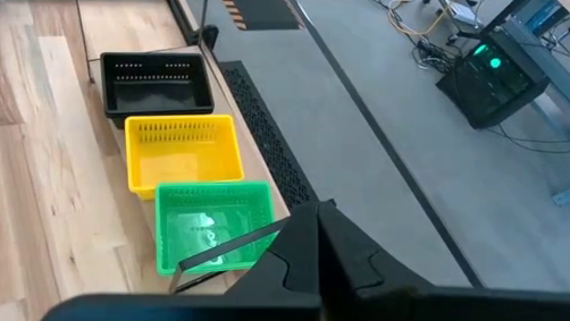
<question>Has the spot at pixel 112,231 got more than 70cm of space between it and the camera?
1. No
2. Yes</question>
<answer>1.</answer>
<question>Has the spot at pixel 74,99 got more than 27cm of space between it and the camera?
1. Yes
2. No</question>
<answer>1.</answer>
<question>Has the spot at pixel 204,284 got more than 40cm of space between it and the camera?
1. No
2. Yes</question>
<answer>2.</answer>
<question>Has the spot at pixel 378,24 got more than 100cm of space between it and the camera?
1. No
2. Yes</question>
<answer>2.</answer>
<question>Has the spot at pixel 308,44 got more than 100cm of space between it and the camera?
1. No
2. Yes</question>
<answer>2.</answer>
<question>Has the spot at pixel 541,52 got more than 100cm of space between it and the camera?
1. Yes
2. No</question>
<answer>1.</answer>
